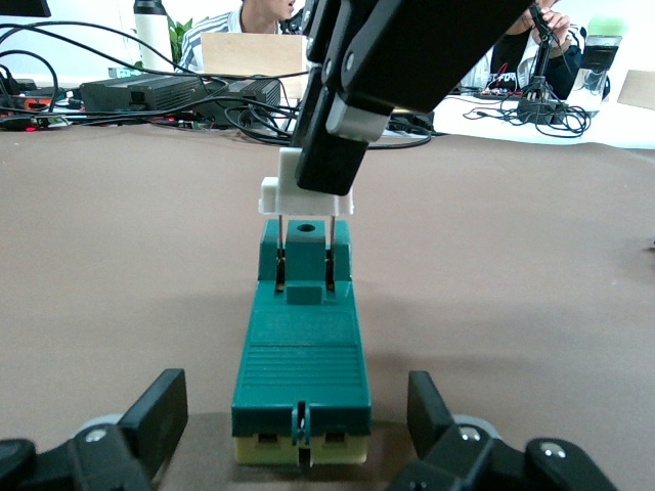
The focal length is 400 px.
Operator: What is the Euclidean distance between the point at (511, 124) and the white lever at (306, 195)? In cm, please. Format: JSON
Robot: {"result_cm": 74}
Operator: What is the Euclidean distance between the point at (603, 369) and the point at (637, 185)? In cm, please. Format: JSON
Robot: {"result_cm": 35}
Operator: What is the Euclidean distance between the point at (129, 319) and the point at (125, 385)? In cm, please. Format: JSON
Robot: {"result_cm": 5}
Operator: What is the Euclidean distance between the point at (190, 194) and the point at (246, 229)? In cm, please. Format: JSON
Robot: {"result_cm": 9}
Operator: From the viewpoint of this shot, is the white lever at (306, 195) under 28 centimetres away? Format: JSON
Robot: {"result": true}
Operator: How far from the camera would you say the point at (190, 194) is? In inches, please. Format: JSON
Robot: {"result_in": 14}
